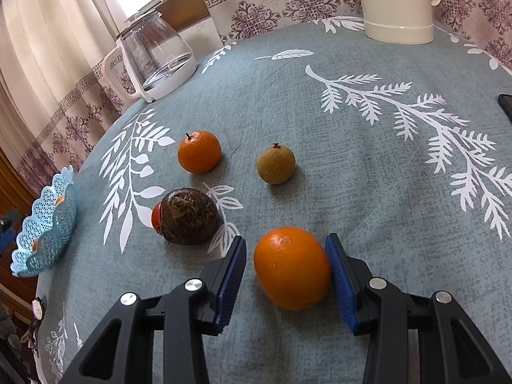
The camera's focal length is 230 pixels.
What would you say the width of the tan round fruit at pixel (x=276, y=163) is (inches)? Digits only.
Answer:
1.1
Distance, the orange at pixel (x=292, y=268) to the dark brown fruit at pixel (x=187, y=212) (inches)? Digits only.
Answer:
3.3
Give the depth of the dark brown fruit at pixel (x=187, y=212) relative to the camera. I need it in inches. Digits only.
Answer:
5.5
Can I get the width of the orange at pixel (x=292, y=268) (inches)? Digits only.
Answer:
1.3
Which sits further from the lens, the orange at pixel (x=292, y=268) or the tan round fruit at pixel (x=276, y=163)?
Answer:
tan round fruit
